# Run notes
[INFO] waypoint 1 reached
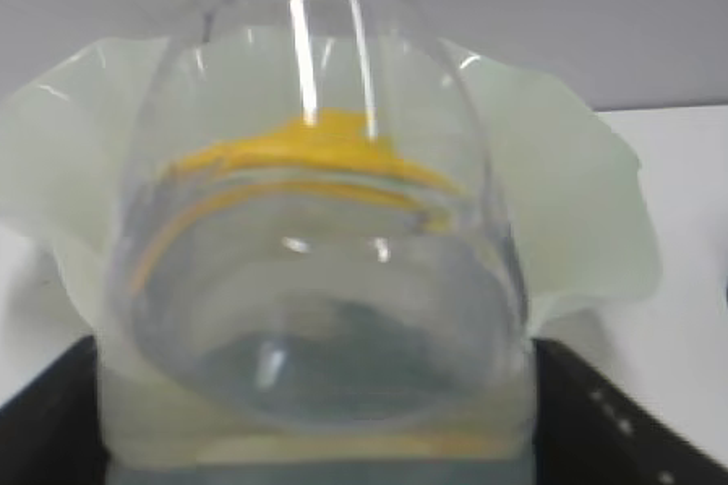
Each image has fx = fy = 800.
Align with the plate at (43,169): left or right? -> Going by the photo, left.
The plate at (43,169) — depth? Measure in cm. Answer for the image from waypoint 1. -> I'd say 26.1 cm.
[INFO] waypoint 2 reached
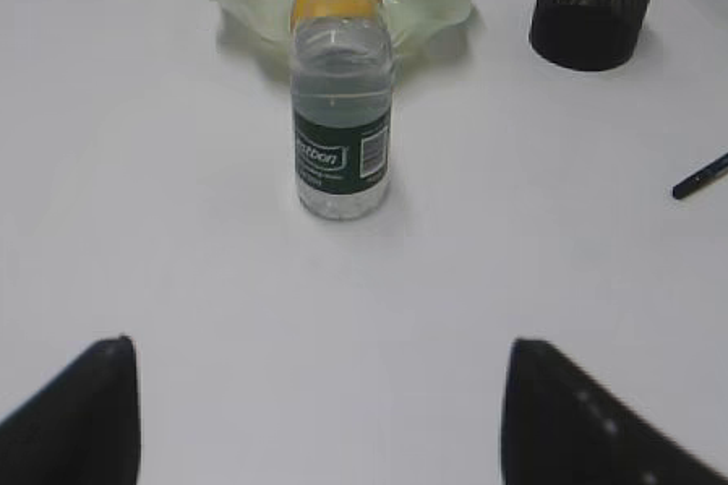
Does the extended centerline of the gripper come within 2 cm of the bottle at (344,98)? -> No.
